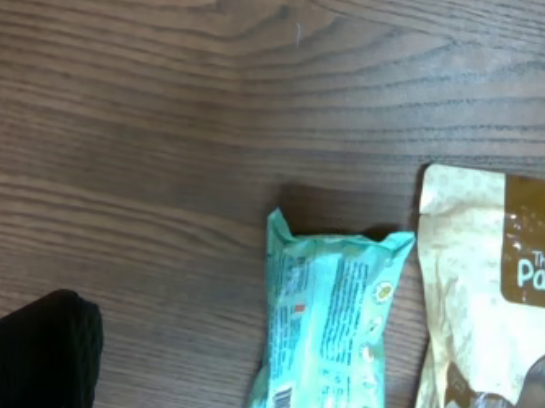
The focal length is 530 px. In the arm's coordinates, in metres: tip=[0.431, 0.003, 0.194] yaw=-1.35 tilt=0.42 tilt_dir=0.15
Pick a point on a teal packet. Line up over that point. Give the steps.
Teal packet: pixel (332, 273)
Spot straight below the gripper: (332, 182)
Gap right in the picture ≈ 0.000 m
Gap up in the picture ≈ -0.042 m
Picture right, in the arm's axes = (cos(yaw), sin(yaw)) = (cos(-1.35), sin(-1.35)) = (0.219, -0.976)
Picture up, in the arm's axes = (-sin(yaw), cos(yaw)) = (0.976, 0.219)
Move = gap right * picture right + gap up * picture up = 0.000 * (0.219, -0.976) + (-0.042) * (0.976, 0.219) = (-0.041, -0.009) m
New position = tip + move = (0.431, 0.003) + (-0.041, -0.009) = (0.390, -0.006) m
Length of the move = sqrt((-0.041)^2 + (-0.009)^2) = 0.042 m
Lined up before the move (within 0.02 m)? 0.042 >= 0.02, so no
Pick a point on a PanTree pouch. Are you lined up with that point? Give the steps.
PanTree pouch: pixel (537, 248)
Spot straight below the gripper: (332, 182)
Gap right in the picture ≈ 0.107 m
Gap up in the picture ≈ -0.031 m
Picture right, in the arm's axes = (cos(yaw), sin(yaw)) = (cos(-1.35), sin(-1.35)) = (0.219, -0.976)
Picture up, in the arm's axes = (-sin(yaw), cos(yaw)) = (0.976, 0.219)
Move = gap right * picture right + gap up * picture up = 0.107 * (0.219, -0.976) + (-0.031) * (0.976, 0.219) = (-0.007, -0.111) m
New position = tip + move = (0.431, 0.003) + (-0.007, -0.111) = (0.424, -0.108) m
Length of the move = sqrt((-0.007)^2 + (-0.111)^2) = 0.111 m
Lined up (within 0.02 m)? 0.111 >= 0.02, so no
